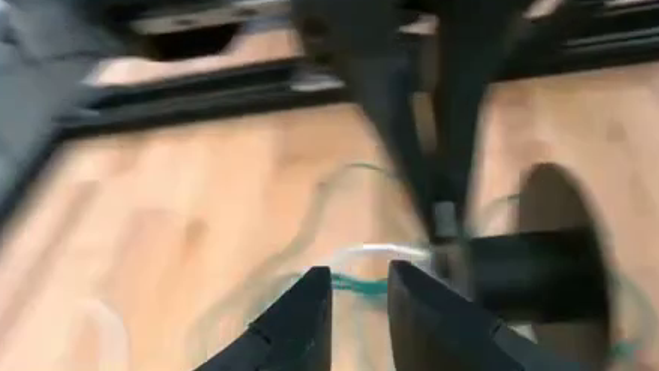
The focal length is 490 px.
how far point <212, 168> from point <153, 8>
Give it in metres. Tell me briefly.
Around 0.331 meters, point to point.
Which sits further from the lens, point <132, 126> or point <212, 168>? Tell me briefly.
Point <132, 126> is further.
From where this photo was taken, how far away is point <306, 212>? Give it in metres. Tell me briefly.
Somewhere near 0.388 meters.
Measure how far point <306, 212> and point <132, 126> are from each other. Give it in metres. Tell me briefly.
approx 0.260 meters
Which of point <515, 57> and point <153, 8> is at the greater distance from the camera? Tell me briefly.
point <515, 57>
